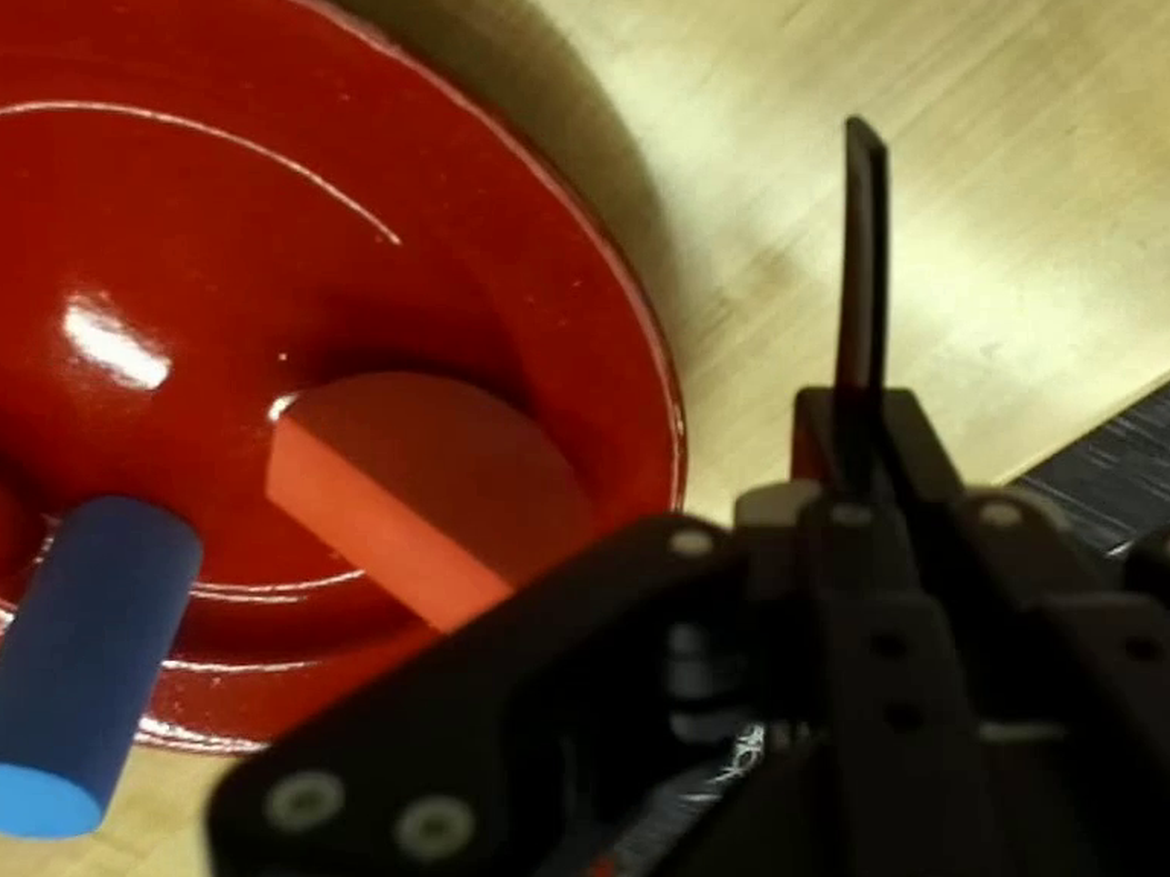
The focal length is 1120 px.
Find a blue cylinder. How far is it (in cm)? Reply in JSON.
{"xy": [83, 650], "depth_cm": 27.5}
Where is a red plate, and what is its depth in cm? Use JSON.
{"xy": [130, 209], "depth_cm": 24.9}
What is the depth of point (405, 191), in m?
0.235
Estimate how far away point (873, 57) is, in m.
0.223
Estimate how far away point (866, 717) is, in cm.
8.7
